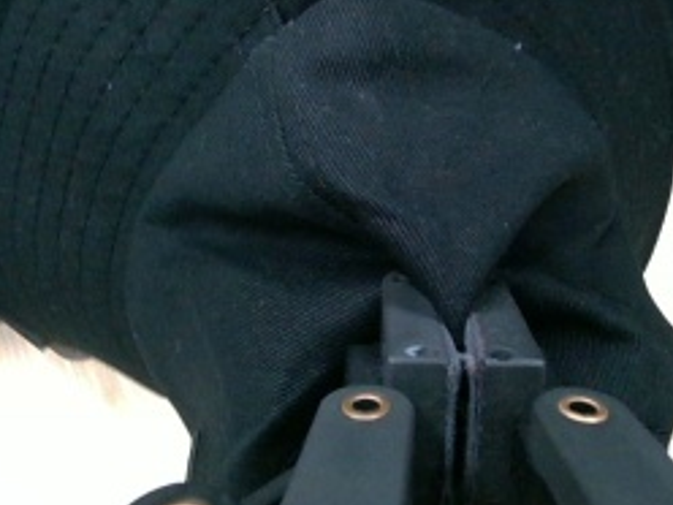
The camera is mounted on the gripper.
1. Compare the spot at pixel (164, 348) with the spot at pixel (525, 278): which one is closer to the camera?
Should be the spot at pixel (525, 278).
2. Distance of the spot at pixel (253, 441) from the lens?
Depth: 3.5in.
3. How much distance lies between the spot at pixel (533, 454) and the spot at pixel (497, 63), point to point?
It comes to 2.4in.
